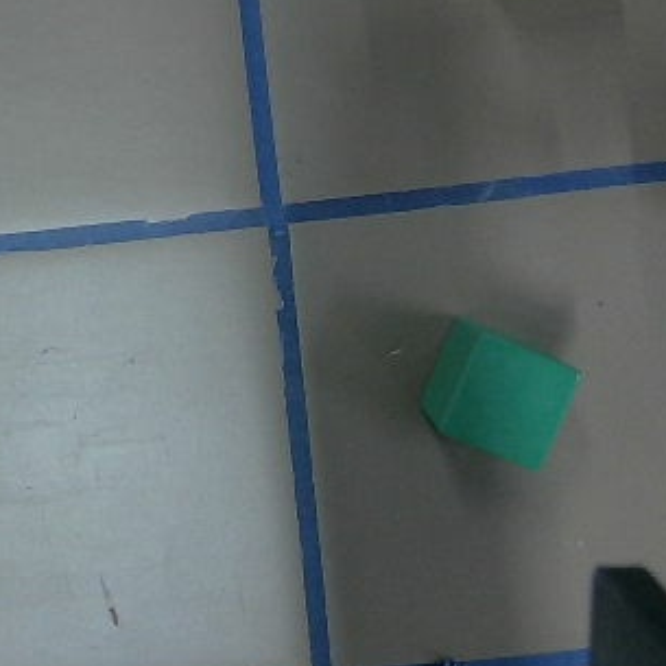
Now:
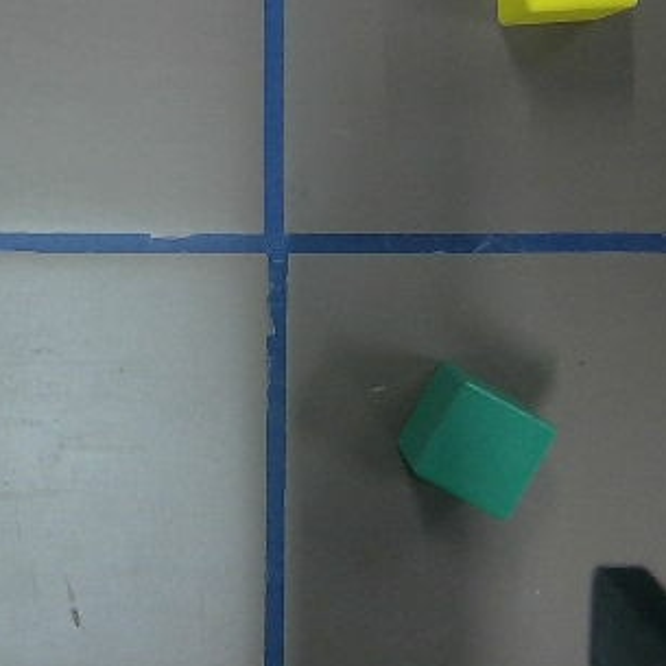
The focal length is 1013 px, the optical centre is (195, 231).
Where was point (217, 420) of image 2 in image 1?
[234, 401]
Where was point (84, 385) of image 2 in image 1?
[95, 380]
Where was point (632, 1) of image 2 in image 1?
out of view
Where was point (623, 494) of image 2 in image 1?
[658, 433]
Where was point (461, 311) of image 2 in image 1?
[471, 263]
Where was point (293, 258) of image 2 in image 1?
[294, 229]
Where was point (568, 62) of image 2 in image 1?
out of view
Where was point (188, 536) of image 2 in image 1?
[218, 521]
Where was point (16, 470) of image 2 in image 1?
[37, 473]
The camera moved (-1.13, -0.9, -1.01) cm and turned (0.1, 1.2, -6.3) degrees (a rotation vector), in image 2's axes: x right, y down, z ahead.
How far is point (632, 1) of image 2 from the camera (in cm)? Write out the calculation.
Same point in image 1: out of view, so can't triangulate
Depth by eye ~ 44.7 cm
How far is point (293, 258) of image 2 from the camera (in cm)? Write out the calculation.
Same point in image 1: (294, 229)
Lens distortion: small
With the camera's turn undone = (294, 229) rotated by (-0.1, -1.2, 6.3) degrees = (272, 240)
Shift in x = 272 - 293 = -21 px
Pixels from centre = 272 - 195 = 77 px
Depth = (focal length * move right - pixels from centre * move ahead) / shift = (1013 * (-1.13) - 77 * (-1.01)) / (-21) = (-1144.69 - (-77.77)) / (-21) = -1066.92 / (-21) = 50.8 cm
